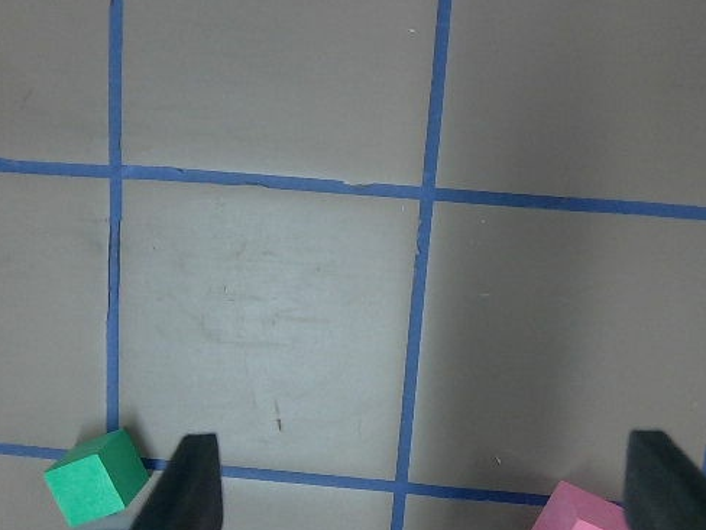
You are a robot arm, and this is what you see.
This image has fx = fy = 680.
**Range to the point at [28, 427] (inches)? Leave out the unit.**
22.0

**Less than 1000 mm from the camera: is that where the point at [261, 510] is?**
yep

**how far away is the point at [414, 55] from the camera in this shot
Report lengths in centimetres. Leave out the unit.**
49.0

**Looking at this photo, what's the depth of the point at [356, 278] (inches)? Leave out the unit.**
20.3

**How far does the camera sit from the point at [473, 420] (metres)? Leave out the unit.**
0.524

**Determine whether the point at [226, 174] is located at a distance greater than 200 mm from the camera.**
yep

